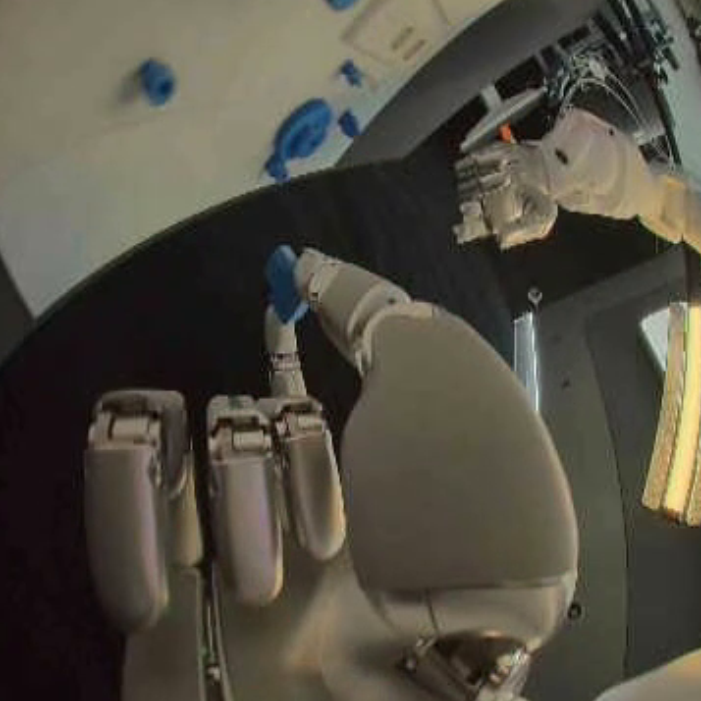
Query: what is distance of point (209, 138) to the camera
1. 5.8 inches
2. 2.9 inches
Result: 1
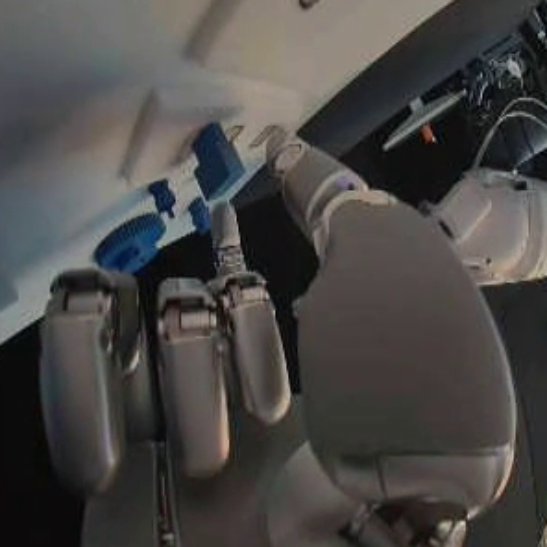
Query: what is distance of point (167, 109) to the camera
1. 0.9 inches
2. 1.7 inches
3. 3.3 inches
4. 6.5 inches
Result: 3
